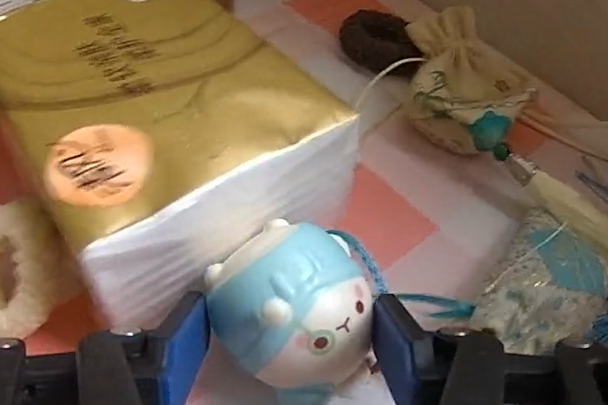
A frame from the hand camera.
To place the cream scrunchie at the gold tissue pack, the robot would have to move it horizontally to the right in the image.
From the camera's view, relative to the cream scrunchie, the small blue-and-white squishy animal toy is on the right.
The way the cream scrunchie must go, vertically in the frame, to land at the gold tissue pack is up.
